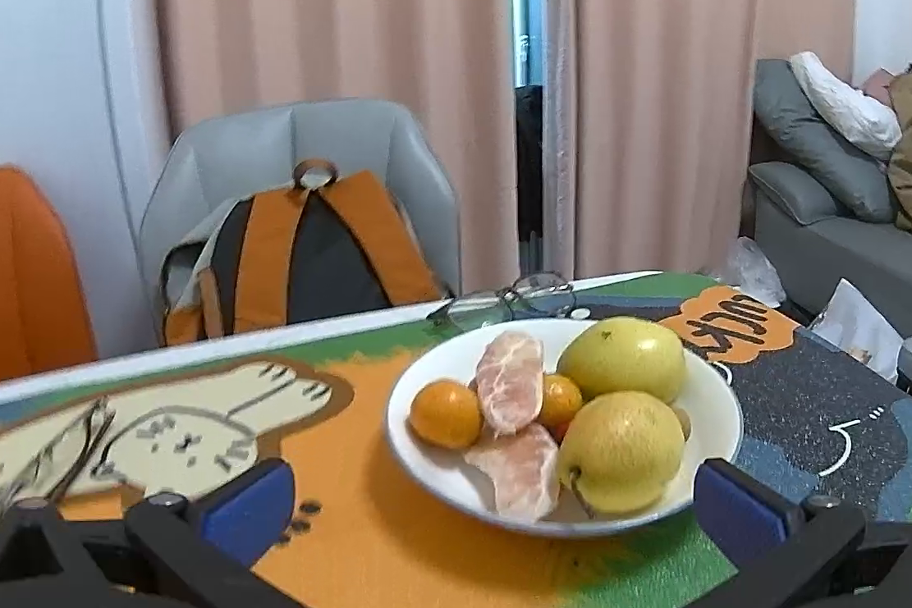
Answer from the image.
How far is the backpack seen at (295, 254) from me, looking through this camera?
73.4 cm.
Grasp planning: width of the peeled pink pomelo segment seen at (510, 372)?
3.7 cm.
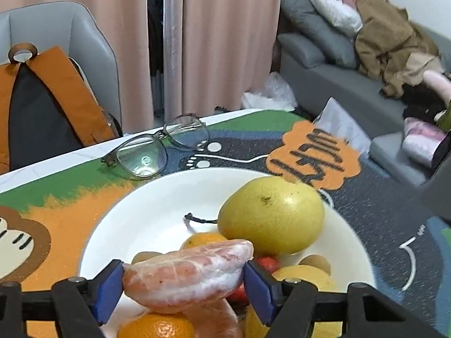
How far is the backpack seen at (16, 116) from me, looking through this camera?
48.3 cm.
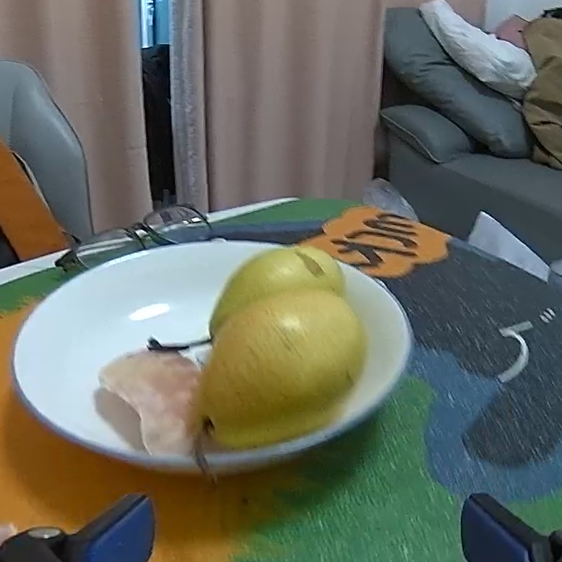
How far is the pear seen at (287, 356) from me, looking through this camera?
22.4 cm.
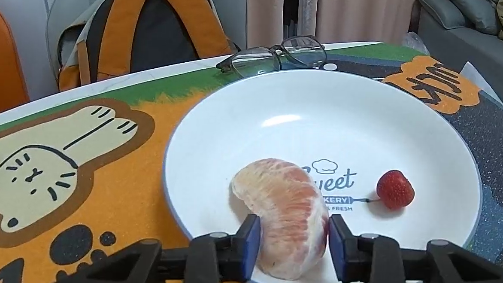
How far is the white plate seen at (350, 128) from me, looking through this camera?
25.8 cm.
